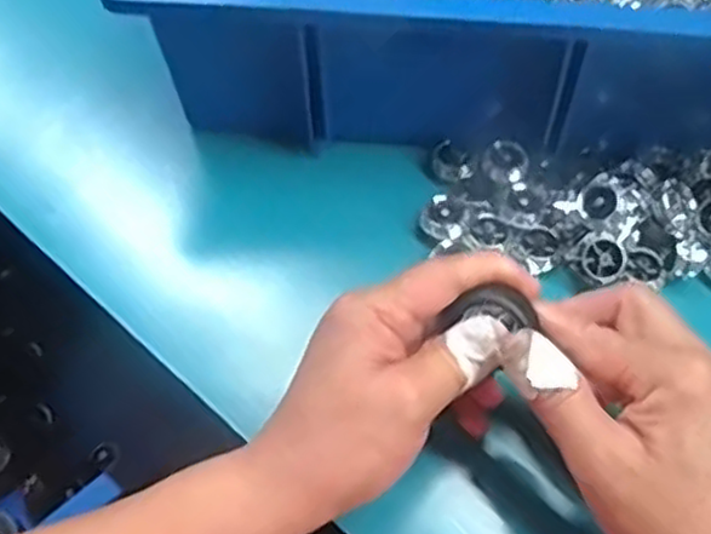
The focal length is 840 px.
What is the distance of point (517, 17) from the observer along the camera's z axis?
14.71 inches

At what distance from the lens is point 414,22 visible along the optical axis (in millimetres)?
383

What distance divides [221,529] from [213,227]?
0.890 feet

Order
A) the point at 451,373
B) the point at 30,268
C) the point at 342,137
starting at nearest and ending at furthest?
1. the point at 451,373
2. the point at 342,137
3. the point at 30,268

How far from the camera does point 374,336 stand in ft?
1.064

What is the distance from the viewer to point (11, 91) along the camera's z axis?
1.060 metres

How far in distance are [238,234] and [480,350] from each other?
244 millimetres

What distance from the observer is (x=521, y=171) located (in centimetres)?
45.2

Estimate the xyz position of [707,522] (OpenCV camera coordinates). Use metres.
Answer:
(0.119, 0.086, 0.280)

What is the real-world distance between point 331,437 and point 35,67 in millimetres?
903

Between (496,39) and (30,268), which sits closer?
(496,39)

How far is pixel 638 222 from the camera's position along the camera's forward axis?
1.384 feet

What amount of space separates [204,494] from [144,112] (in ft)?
2.807

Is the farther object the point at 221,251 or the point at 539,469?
the point at 221,251

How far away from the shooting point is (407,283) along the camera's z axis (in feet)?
1.095

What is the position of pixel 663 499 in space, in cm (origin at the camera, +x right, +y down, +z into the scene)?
(10.7, 8.0, 28.8)

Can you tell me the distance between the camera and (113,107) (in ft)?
3.573

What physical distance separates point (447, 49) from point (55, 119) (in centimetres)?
81.7

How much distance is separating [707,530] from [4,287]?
58.9cm

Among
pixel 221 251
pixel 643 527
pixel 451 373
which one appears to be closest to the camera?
pixel 643 527

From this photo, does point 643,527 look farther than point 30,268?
No

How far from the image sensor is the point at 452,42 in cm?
39.7

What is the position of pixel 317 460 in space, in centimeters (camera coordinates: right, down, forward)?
(-1.3, 7.1, 31.1)
